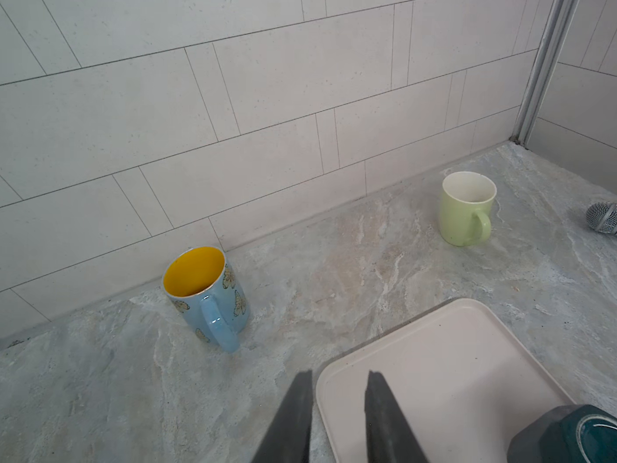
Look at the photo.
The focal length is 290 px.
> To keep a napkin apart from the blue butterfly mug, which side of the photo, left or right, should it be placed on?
right
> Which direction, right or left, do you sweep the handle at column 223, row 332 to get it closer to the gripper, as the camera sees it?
right
